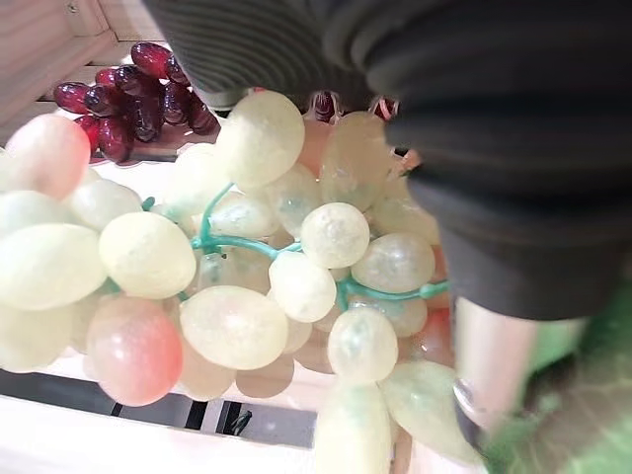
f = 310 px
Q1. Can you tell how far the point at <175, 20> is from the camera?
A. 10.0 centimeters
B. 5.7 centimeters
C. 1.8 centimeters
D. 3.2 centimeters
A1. B.

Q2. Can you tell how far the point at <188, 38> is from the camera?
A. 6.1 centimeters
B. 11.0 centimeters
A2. A.

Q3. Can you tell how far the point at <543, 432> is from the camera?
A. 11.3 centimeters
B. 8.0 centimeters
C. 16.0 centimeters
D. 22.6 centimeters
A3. B.

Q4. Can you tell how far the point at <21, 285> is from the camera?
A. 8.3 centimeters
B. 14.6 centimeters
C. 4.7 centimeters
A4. A.

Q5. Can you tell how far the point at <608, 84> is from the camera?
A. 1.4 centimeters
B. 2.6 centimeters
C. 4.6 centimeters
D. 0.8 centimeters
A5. C.

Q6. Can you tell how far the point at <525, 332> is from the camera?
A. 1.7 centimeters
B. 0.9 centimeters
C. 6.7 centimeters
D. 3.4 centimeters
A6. C.

